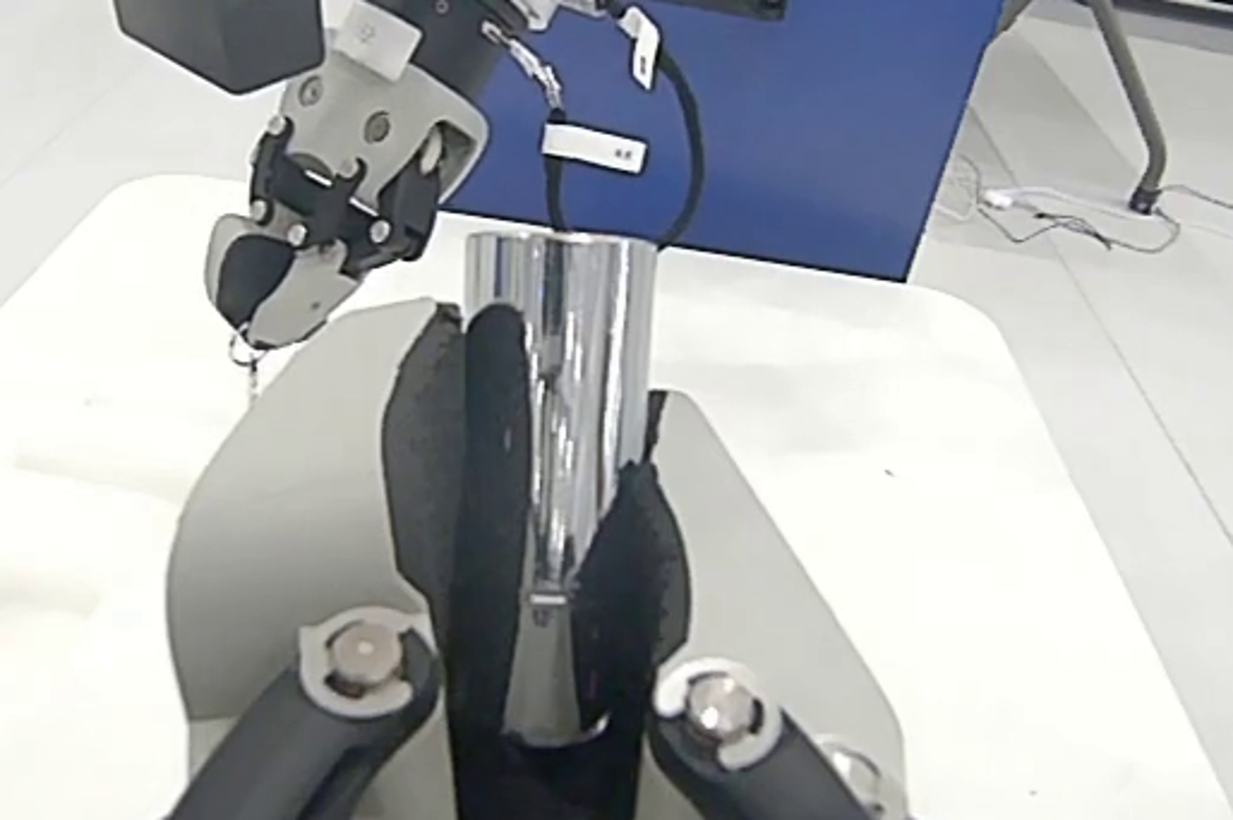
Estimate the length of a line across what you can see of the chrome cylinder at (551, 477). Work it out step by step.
Real span ≈ 5.2 cm
Edges: (540, 744), (562, 236)
Span in the image = √((562 - 540)² + (744 - 236)²) = 508 px
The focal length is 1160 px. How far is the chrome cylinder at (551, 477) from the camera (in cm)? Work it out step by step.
Depth = focal length · real span / span in the image = 1160 · 5.2 / 508 = 11.9 cm
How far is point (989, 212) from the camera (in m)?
2.534
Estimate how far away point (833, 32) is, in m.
0.756
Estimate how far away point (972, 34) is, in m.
0.742
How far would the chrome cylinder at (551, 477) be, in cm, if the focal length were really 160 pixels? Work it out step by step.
Depth = focal length · real span / span in the image = 160 · 5.2 / 508 = 1.6 cm
